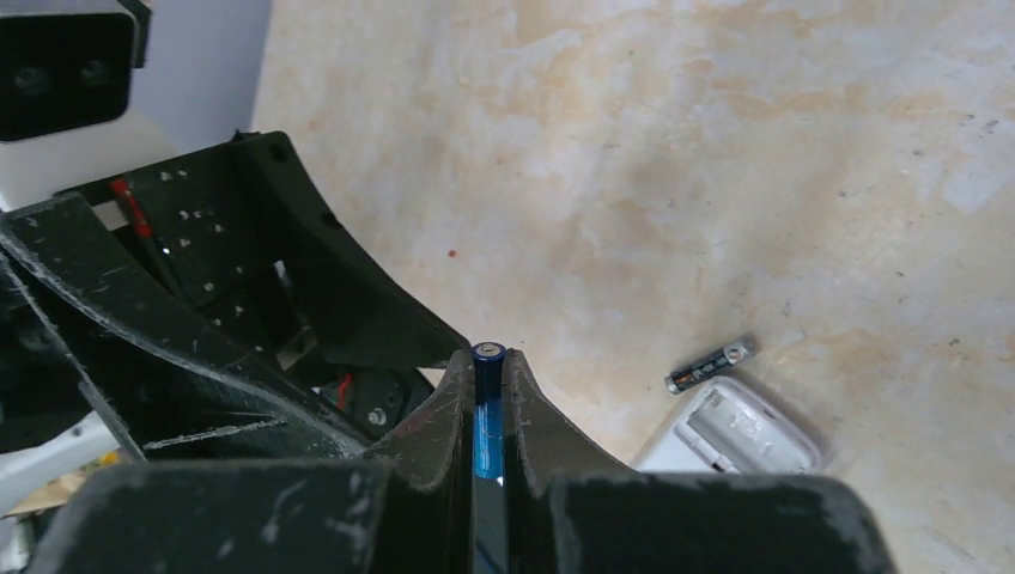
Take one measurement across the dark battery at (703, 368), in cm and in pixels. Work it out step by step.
Physical size ≈ 4.2 cm
Edges: (667, 387), (751, 344)
Size in pixels = √((751 − 667)² + (387 − 344)²) = 94 px
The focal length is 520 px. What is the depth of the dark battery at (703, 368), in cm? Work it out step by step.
Depth = focal length × physical size / size in pixels = 520 × 4.2 / 94 = 23.2 cm
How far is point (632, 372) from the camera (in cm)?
26.4
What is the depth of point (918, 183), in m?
0.183
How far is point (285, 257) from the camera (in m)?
0.206
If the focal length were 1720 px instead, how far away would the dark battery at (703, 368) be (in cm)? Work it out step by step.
Depth = focal length × physical size / size in pixels = 1720 × 4.2 / 94 = 76.9 cm
